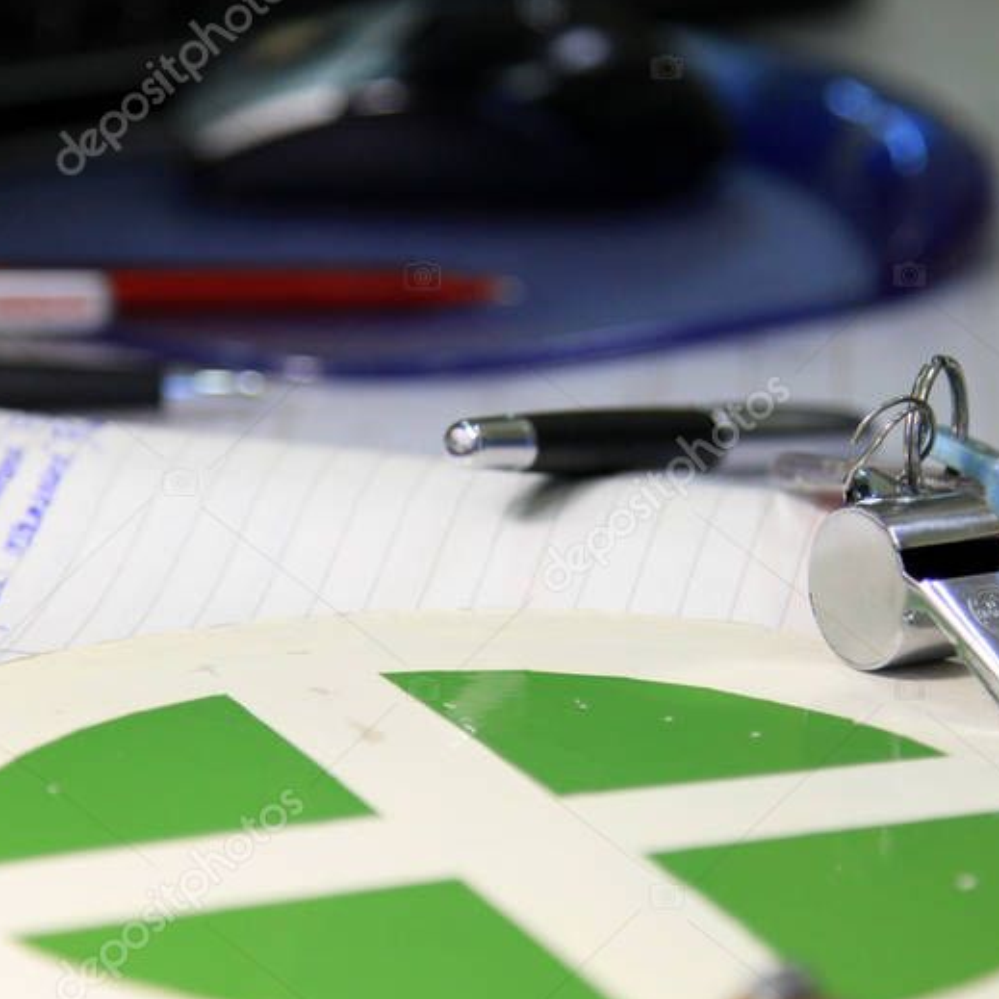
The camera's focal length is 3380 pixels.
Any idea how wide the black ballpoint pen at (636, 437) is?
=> 0.009 m.
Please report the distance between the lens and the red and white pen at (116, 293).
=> 0.624 m.
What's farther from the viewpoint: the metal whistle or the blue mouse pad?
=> The blue mouse pad.
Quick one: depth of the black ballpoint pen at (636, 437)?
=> 0.519 m.
